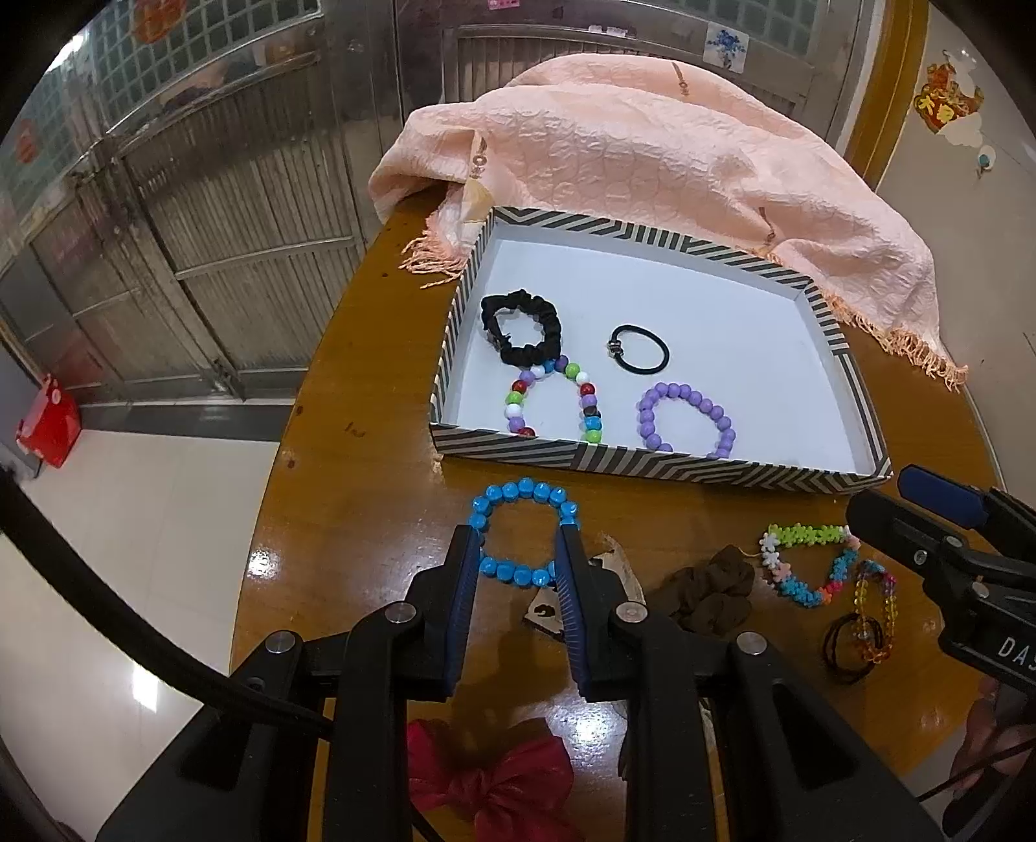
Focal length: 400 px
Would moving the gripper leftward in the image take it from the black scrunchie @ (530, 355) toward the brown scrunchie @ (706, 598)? No
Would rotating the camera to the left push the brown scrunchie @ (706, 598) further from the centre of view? Yes
